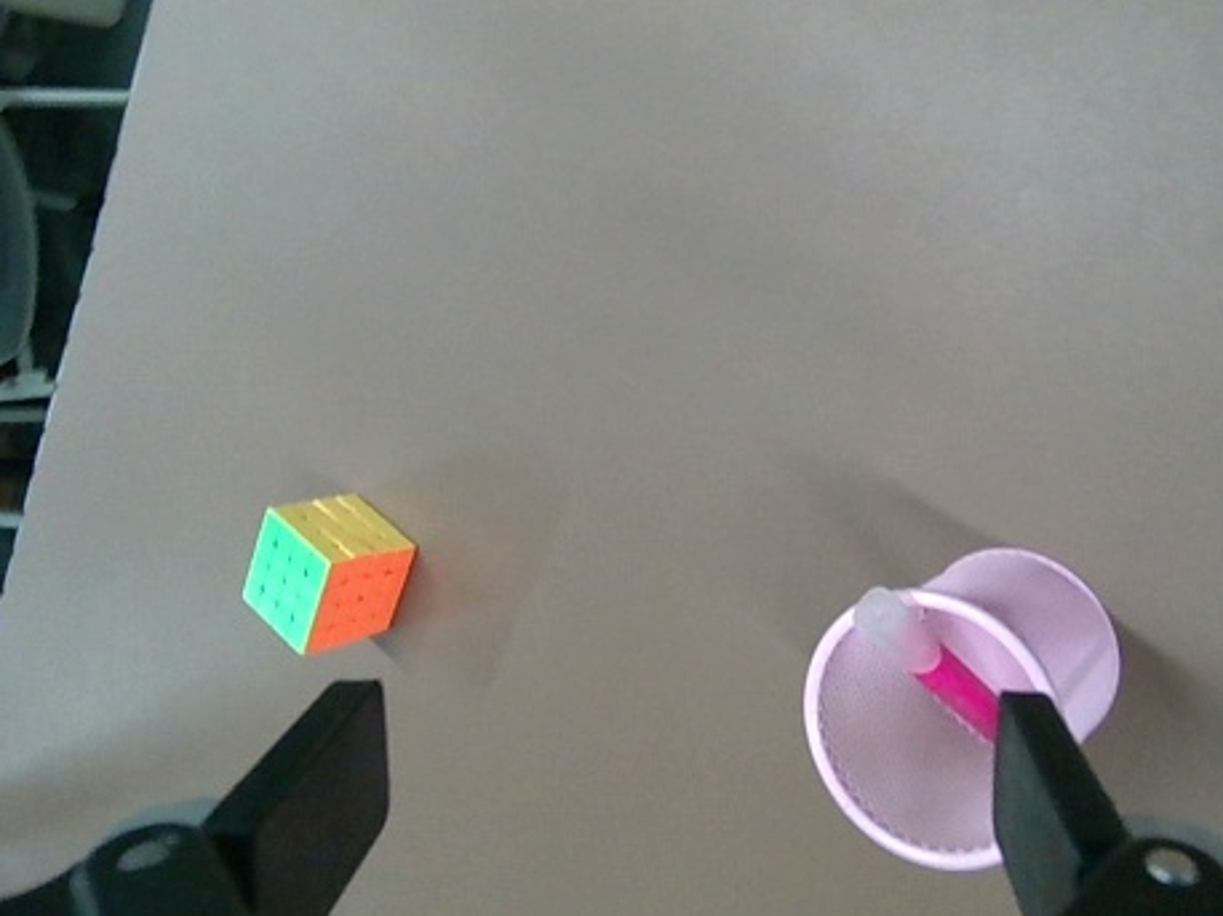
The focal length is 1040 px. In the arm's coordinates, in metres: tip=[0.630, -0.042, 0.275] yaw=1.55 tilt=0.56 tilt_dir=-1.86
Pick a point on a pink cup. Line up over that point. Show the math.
Pink cup: pixel (1026, 602)
Spot straight below the gripper: (1098, 547)
Offset right in the picture ≈ -0.015 m
Offset up in the picture ≈ -0.014 m
Picture right, in the arm's axes = (cos(yaw), sin(yaw)) = (cos(1.55), sin(1.55)) = (0.021, 1.000)
Picture up, in the arm's axes = (-sin(yaw), cos(yaw)) = (-1.000, 0.021)
Move = offset right × picture right + offset up × picture up = -0.015 × (0.021, 1.000) + (-0.014) × (-1.000, 0.021) = (0.014, -0.015) m
New position = tip + move = (0.630, -0.042) + (0.014, -0.015) = (0.644, -0.057) m
Distance to move = √(0.014² + (-0.015)²) = 0.021 m
Already lined up (within 0.02 m)? 0.021 ≥ 0.02, so no
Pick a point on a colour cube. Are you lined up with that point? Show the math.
Colour cube: pixel (329, 572)
Spot straight below the gripper: (1098, 547)
Offset right in the picture ≈ -0.383 m
Offset up in the picture ≈ -0.026 m
Picture right, in the arm's axes = (cos(yaw), sin(yaw)) = (cos(1.55), sin(1.55)) = (0.021, 1.000)
Picture up, in the arm's axes = (-sin(yaw), cos(yaw)) = (-1.000, 0.021)
Move = offset right × picture right + offset up × picture up = -0.383 × (0.021, 1.000) + (-0.026) × (-1.000, 0.021) = (0.018, -0.384) m
New position = tip + move = (0.630, -0.042) + (0.018, -0.384) = (0.648, -0.426) m
Distance to move = √(0.018² + (-0.384)²) = 0.384 m
Lined up (within 0.02 m)? 0.384 ≥ 0.02, so no
